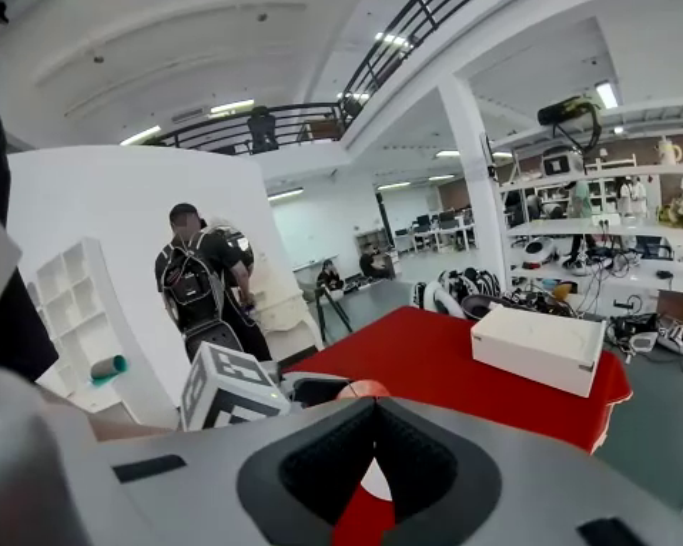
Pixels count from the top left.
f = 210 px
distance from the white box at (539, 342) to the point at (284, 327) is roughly 173 centimeters
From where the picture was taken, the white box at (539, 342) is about 27 centimeters away.
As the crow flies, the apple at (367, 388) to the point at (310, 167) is 390 centimeters.
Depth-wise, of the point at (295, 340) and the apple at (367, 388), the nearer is the apple at (367, 388).
